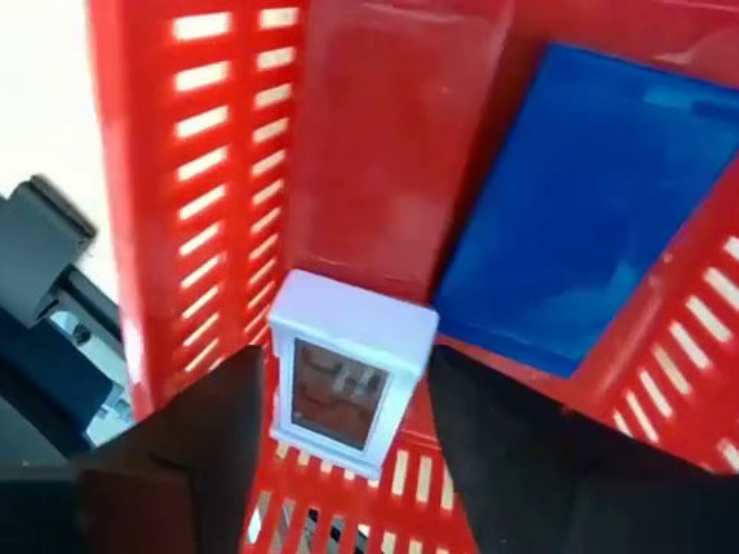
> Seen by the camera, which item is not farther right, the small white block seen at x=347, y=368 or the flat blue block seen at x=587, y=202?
The small white block
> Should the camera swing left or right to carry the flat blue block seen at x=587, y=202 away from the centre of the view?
Left
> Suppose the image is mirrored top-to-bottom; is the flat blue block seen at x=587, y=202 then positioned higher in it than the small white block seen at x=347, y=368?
No
